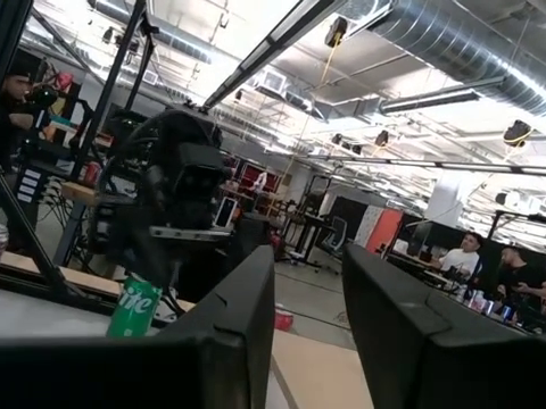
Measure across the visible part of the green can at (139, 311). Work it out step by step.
Real span ≈ 6.0 cm
Endpoints: (119, 304), (153, 317)
Span in pixels = √((153 - 119)² + (317 - 304)²) = 36 px
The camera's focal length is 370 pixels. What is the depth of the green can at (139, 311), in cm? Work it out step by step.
Distance = focal length × real span / span in pixels = 370 × 6.0 / 36 = 61.7 cm
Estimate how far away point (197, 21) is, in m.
4.46
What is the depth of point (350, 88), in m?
5.17
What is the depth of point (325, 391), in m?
0.41
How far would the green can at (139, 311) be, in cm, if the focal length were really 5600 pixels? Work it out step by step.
Distance = focal length × real span / span in pixels = 5600 × 6.0 / 36 = 933.3 cm
